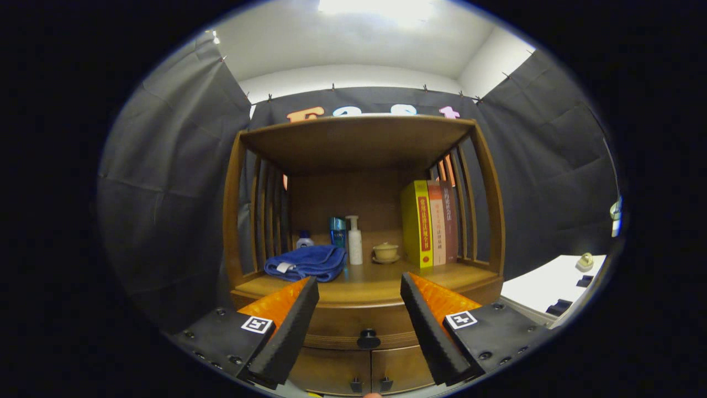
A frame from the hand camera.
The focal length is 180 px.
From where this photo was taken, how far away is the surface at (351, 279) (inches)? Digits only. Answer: 15.6
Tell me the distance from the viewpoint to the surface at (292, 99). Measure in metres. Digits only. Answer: 1.186
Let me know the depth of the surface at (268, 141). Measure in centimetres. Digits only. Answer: 38.0
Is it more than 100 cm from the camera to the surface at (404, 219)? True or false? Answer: false
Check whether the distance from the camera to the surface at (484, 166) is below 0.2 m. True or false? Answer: false
